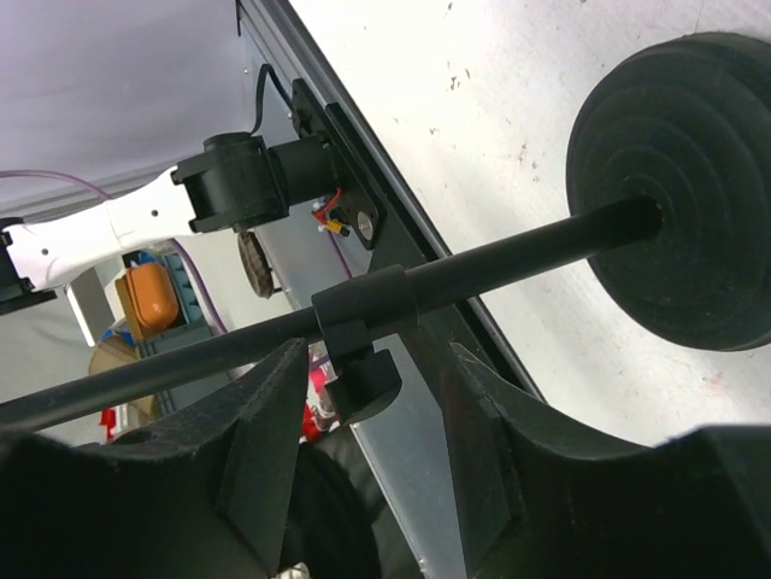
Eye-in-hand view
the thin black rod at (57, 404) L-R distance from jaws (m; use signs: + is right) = -0.097
